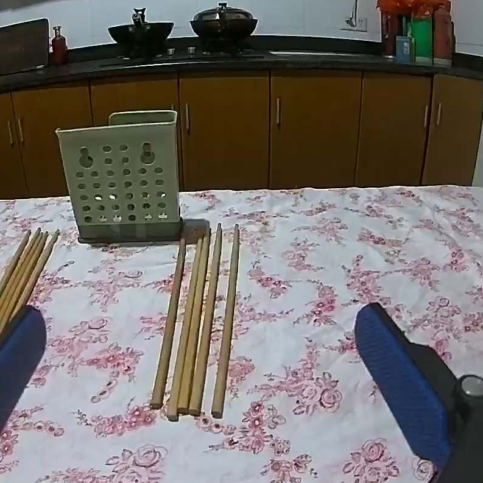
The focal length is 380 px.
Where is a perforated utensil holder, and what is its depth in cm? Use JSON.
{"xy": [120, 167], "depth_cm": 40.6}
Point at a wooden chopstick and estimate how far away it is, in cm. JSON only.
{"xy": [178, 271], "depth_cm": 38.3}
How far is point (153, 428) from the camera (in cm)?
21.8
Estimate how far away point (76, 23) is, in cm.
186.9
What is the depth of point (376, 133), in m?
1.569
